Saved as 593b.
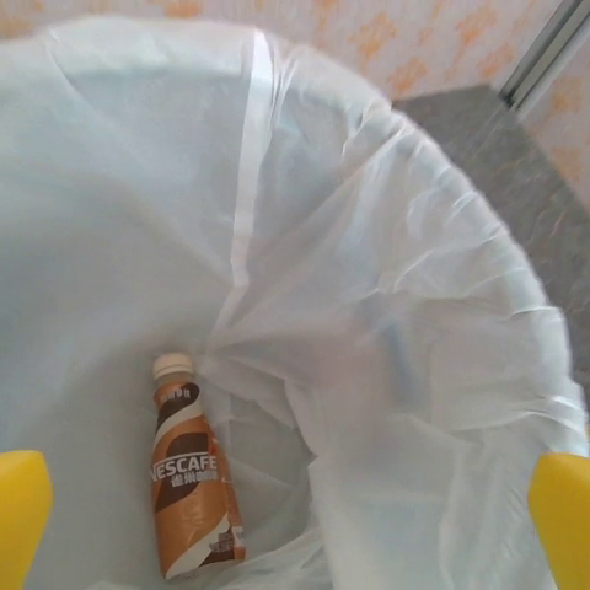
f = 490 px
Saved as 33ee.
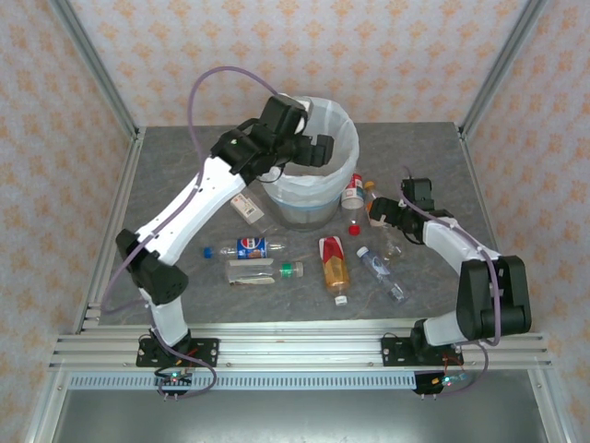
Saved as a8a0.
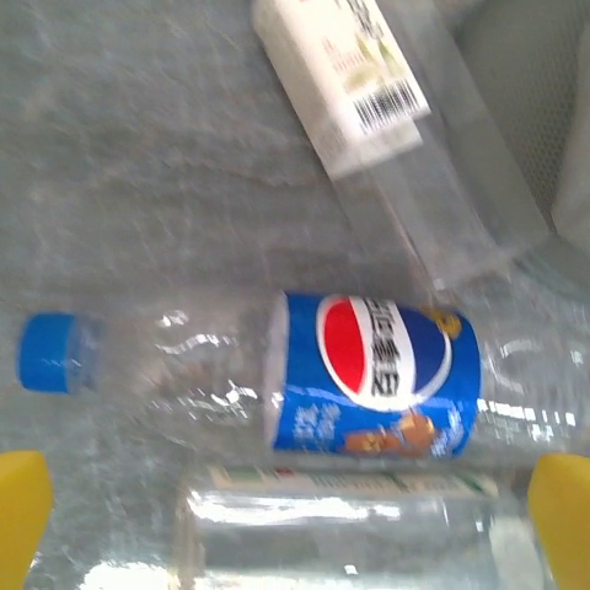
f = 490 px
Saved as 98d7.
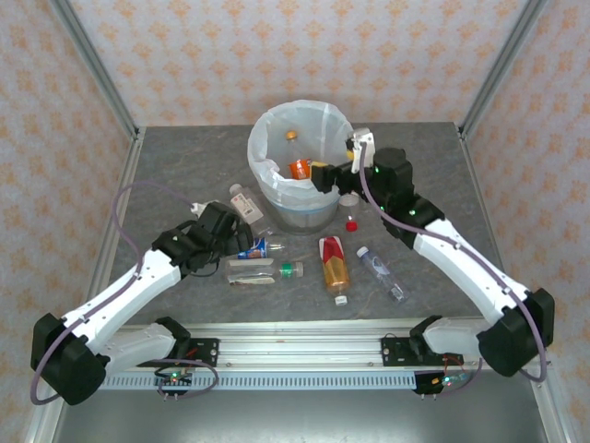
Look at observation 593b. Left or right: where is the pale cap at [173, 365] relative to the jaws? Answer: Confirmed: left.
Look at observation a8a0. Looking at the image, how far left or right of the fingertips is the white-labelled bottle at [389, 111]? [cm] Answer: 4.0 cm to the right, approximately.
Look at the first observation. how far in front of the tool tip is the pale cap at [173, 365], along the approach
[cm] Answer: 25.1 cm along the approach axis.
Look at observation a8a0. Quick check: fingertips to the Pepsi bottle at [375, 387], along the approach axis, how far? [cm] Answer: The Pepsi bottle at [375, 387]: 7.5 cm.
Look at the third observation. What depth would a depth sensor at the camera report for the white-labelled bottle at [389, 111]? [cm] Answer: Close to 19.7 cm.
